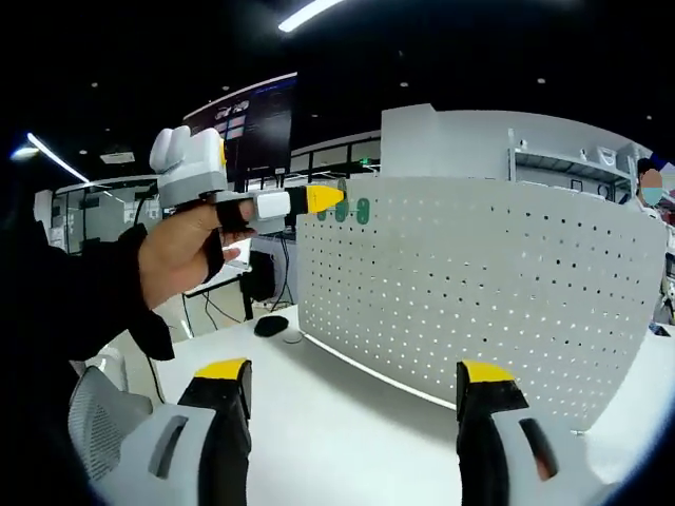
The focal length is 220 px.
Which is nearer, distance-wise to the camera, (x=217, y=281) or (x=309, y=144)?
(x=217, y=281)

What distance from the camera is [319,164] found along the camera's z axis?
14.594 ft

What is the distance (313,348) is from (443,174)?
2677 mm

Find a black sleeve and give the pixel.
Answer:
[105,290]

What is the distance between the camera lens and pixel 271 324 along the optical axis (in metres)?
0.566

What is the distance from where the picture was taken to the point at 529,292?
216 millimetres

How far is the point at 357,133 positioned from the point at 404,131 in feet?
4.140

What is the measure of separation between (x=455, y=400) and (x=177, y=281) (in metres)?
0.426

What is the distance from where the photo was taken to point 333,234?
0.426 metres

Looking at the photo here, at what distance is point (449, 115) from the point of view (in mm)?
2288

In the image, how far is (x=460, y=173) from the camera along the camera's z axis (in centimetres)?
236.6

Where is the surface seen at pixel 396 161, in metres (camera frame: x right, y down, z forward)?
(0.614, -1.322, 2.802)

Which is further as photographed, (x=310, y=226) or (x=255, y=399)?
(x=310, y=226)

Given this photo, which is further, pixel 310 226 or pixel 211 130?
pixel 310 226

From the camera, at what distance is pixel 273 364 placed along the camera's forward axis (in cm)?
42.0

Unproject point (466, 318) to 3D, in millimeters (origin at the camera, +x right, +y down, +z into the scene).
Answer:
(165, 86, 280)

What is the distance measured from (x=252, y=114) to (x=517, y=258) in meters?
0.778

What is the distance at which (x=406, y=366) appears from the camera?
0.356 m
